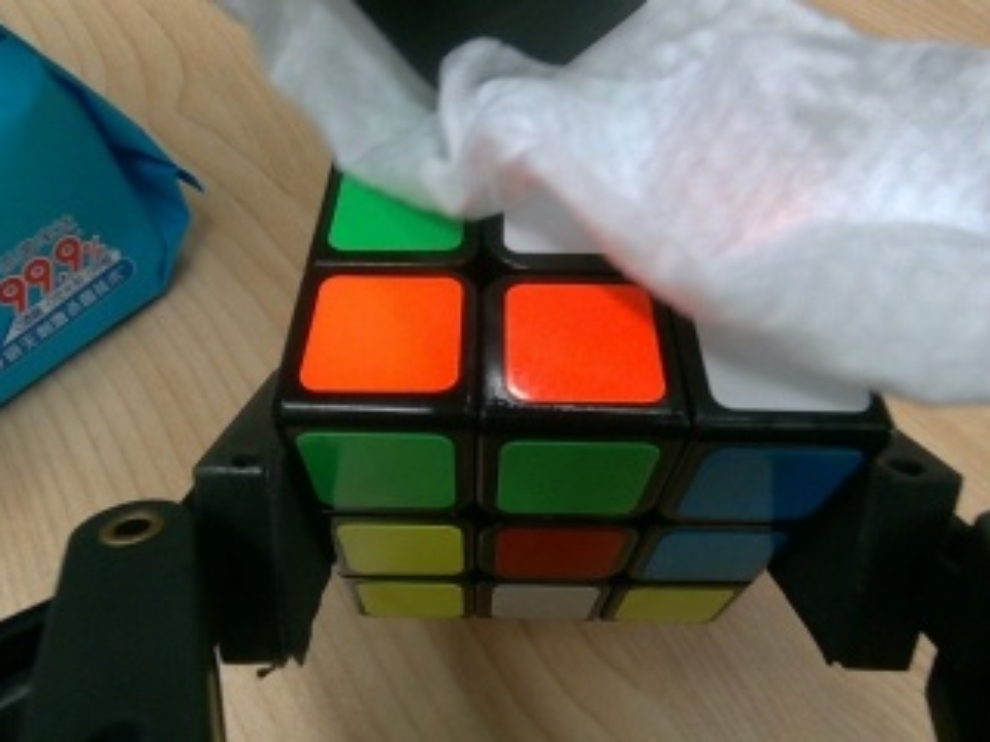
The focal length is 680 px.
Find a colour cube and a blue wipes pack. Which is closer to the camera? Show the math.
Colour cube: at (570, 462), depth ~ 5.6 cm
Blue wipes pack: at (1, 208), depth ~ 13.2 cm
Comparison: 5.6 < 13.2
Closer: colour cube
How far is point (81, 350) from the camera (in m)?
0.170
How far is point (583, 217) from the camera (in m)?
0.062
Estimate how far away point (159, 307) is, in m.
0.179
